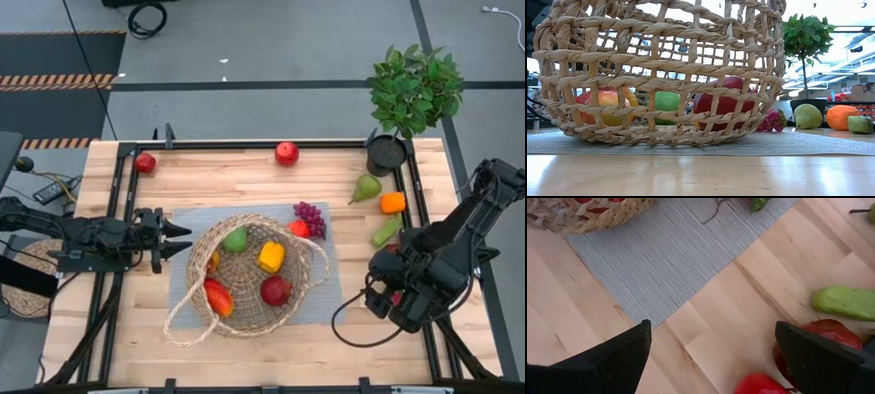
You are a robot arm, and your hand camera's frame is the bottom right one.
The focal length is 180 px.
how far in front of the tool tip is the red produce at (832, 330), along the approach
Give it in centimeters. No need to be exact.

Still 7 cm.

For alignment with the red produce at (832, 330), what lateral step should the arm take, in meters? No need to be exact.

0.13 m right.

